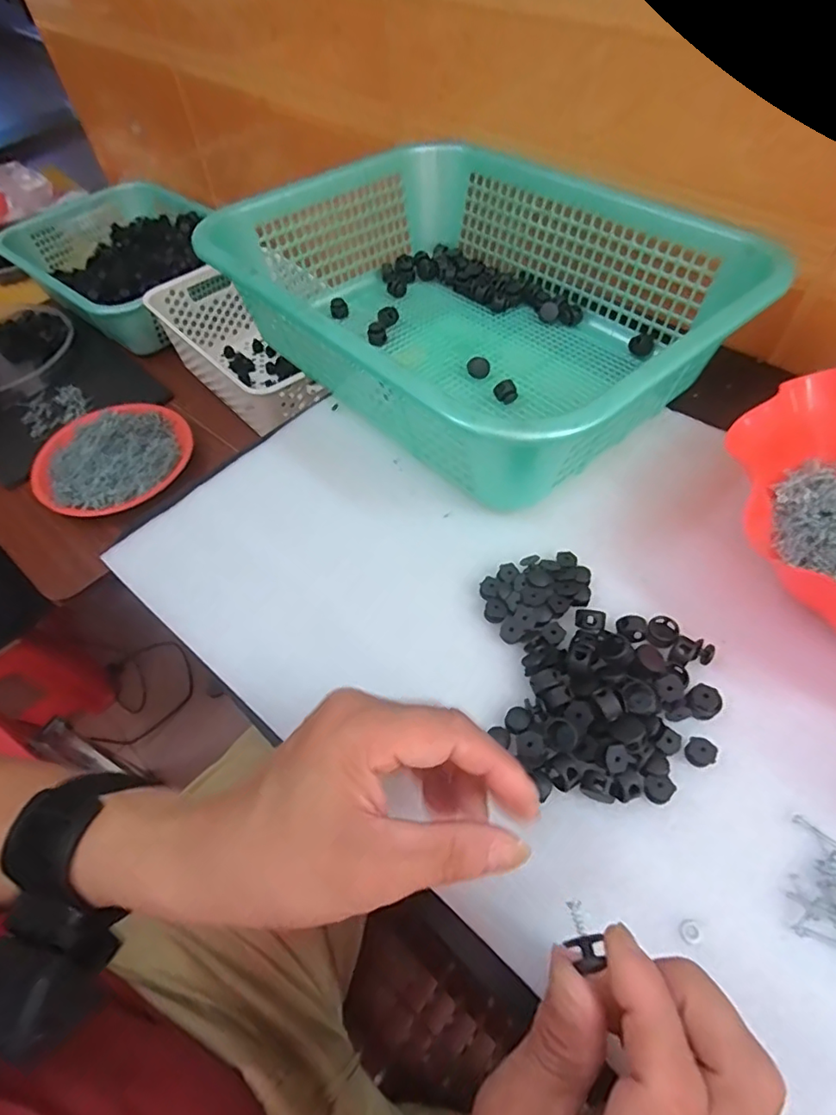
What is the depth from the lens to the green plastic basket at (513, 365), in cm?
44.6
